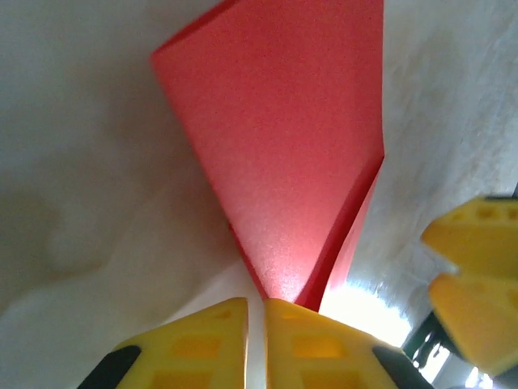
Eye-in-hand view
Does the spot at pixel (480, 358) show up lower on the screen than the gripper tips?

yes

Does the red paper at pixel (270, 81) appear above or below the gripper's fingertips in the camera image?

above

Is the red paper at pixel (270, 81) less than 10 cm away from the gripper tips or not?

yes

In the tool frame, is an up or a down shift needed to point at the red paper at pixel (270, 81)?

up

